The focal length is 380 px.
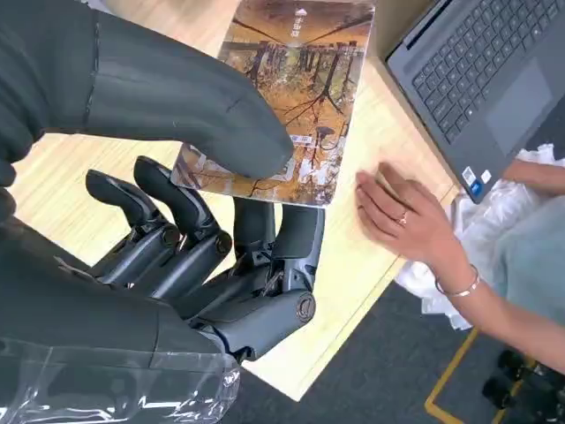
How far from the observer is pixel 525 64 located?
52.6cm

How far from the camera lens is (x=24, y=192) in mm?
309

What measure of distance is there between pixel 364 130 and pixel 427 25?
0.140 metres

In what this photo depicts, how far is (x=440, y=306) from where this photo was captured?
2.980 feet

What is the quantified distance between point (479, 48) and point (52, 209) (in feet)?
1.690

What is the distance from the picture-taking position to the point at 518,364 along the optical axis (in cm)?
201.6

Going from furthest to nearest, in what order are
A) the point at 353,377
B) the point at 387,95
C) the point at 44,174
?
the point at 353,377
the point at 387,95
the point at 44,174

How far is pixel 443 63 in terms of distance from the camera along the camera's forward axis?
46.2 cm

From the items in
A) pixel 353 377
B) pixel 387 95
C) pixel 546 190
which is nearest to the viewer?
pixel 387 95

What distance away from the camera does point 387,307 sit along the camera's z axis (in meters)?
1.540

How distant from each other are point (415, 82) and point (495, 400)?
2.152m

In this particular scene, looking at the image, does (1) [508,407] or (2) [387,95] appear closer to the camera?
(2) [387,95]

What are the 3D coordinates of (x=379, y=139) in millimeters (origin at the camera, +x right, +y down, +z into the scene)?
(116, -88, 461)

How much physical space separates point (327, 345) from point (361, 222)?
0.165m

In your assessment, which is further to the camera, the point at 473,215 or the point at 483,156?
the point at 473,215

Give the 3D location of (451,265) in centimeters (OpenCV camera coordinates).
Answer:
(21.8, 6.9, 49.3)

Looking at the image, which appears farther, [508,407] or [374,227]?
[508,407]

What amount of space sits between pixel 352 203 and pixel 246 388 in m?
1.093

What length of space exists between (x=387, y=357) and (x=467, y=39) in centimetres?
142.0

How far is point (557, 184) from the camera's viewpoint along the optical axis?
75.4 cm

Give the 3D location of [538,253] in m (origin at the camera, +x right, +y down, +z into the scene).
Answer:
(0.495, 0.079, 0.734)

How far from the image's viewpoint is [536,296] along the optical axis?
729 millimetres

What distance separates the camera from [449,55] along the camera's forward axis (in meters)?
0.463
